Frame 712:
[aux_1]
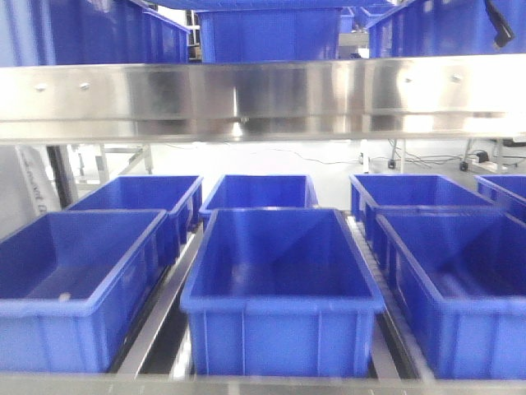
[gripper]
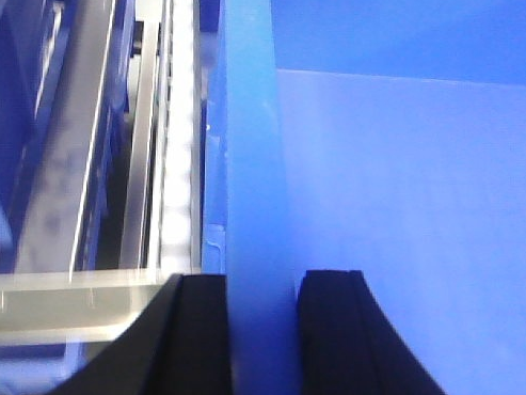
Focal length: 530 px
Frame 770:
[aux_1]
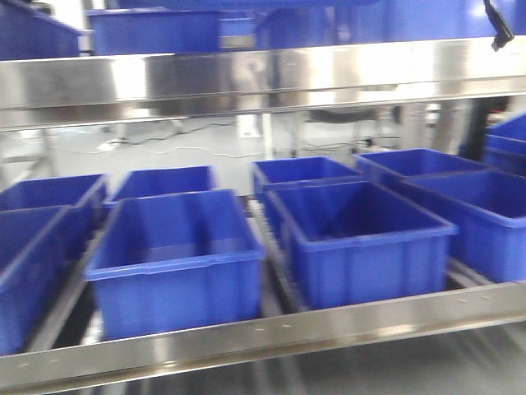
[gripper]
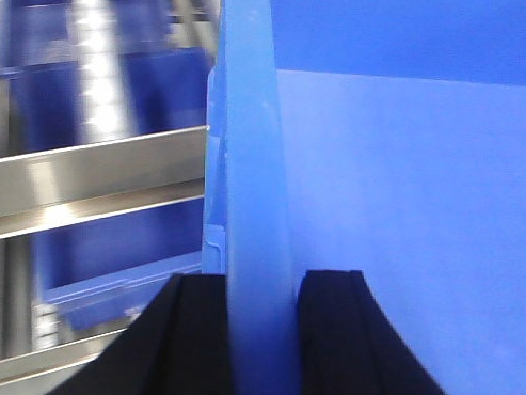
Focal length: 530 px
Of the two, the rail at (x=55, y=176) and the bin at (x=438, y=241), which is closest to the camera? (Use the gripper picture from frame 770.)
bin
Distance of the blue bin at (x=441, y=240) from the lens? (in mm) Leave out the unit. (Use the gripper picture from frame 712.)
320
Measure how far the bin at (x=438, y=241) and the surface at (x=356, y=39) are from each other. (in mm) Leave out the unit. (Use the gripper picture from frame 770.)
138
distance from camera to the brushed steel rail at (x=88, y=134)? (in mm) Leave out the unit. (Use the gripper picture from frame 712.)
422
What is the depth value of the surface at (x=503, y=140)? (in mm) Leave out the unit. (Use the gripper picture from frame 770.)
368
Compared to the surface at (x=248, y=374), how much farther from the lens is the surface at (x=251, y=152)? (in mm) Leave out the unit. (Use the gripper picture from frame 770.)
29
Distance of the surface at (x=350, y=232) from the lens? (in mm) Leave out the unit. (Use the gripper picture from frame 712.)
315
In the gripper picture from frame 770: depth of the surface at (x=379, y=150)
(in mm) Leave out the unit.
344
